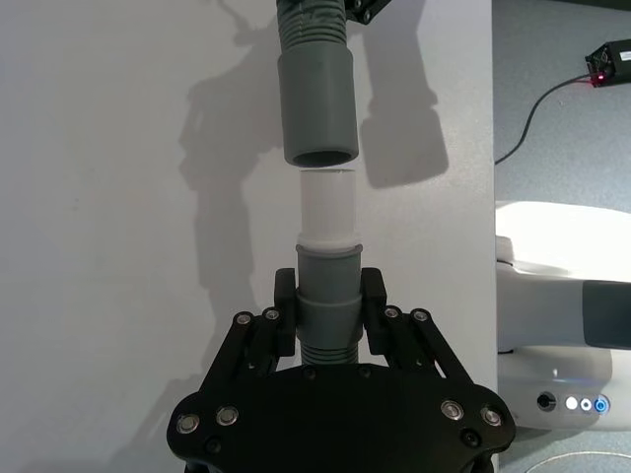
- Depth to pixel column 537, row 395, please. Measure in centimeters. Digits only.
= 69.6
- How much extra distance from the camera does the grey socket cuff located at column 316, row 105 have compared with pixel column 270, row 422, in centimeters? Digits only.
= 5.1
